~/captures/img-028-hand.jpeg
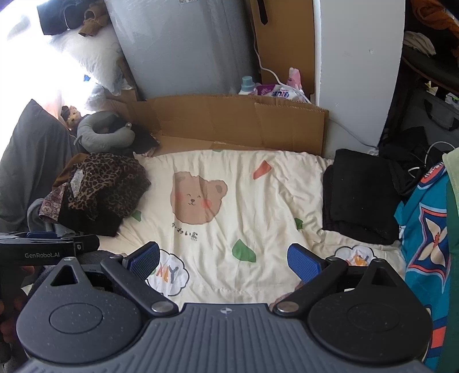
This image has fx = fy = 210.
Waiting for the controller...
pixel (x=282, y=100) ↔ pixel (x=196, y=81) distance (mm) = 352
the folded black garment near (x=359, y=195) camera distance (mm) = 569
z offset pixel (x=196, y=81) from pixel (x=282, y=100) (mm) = 105
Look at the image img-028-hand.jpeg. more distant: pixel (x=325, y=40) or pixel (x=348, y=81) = pixel (x=348, y=81)
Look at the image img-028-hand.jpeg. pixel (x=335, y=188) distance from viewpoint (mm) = 612
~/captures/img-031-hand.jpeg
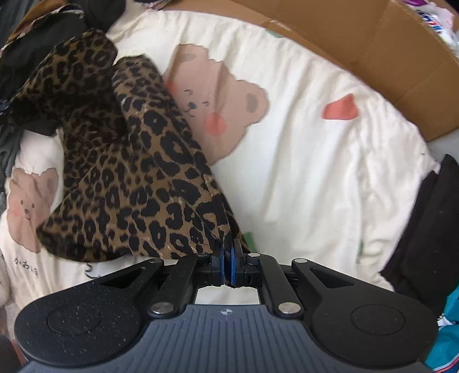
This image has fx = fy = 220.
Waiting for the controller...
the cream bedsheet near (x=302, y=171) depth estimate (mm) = 317
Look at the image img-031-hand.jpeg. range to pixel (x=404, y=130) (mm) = 309
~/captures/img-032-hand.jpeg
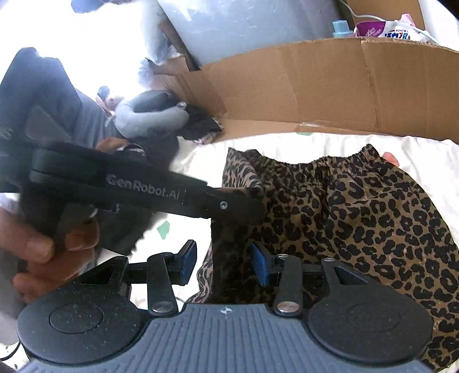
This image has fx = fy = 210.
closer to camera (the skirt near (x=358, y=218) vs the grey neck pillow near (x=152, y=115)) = skirt
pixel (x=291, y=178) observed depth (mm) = 377
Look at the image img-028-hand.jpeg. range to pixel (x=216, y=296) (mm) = 516
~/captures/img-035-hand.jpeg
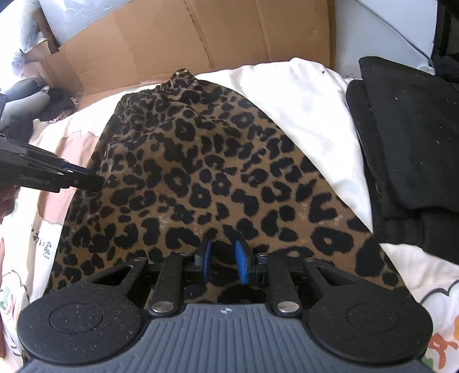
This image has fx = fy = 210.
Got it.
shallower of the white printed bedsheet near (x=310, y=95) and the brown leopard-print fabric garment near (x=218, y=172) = brown leopard-print fabric garment
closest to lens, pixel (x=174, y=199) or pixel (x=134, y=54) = pixel (x=174, y=199)
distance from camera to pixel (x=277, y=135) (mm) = 208
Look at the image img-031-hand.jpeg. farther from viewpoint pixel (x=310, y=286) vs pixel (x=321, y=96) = pixel (x=321, y=96)
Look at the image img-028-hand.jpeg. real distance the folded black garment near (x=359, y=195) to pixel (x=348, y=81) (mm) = 348
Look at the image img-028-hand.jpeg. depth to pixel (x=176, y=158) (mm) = 862
